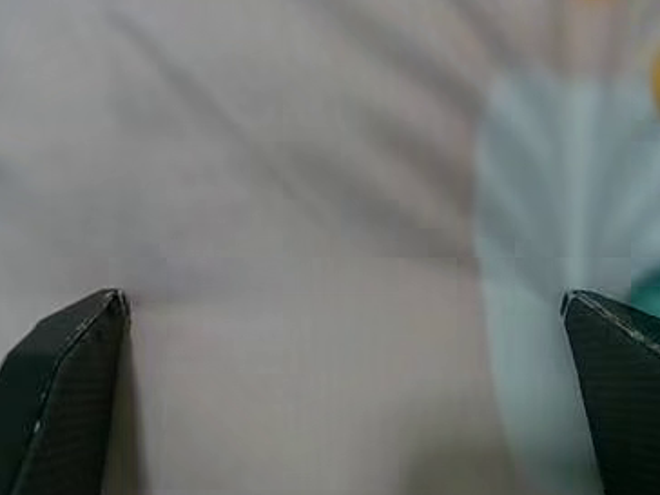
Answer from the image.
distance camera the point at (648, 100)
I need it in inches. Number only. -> 4
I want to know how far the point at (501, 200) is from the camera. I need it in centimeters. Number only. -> 11
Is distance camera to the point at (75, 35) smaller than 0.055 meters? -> no
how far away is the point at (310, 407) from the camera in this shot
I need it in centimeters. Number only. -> 10
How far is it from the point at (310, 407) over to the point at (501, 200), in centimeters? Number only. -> 4
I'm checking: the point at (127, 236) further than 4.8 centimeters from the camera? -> yes
